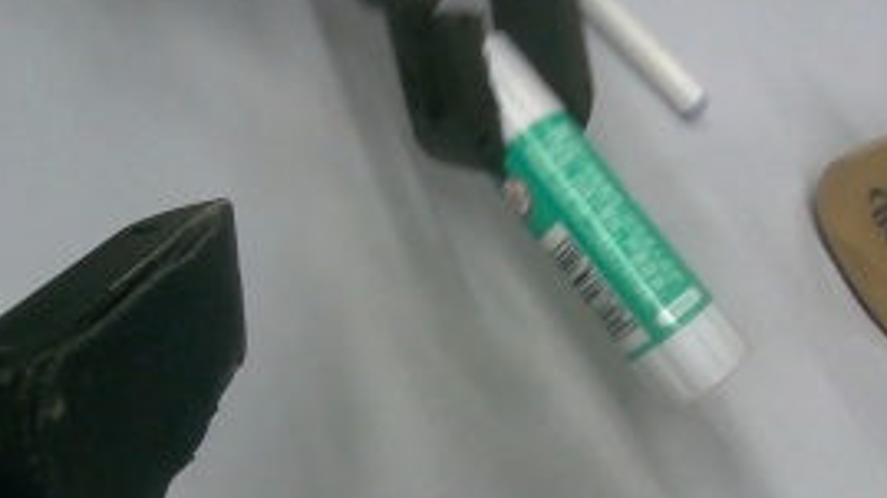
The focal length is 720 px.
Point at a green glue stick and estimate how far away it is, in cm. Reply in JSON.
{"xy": [680, 344], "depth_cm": 15.4}
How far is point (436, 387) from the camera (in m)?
0.19
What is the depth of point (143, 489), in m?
0.07
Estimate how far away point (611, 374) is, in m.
0.21
